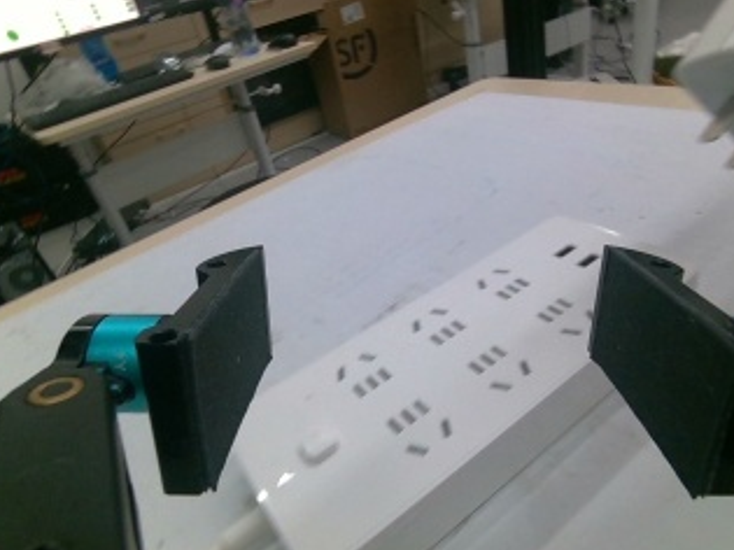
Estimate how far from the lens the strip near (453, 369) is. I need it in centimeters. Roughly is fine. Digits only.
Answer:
21
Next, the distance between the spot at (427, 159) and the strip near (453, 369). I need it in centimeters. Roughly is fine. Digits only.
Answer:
31
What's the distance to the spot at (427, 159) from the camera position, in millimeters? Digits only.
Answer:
477
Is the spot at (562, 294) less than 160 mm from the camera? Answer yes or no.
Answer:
No.
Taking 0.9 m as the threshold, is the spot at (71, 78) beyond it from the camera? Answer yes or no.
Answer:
Yes.
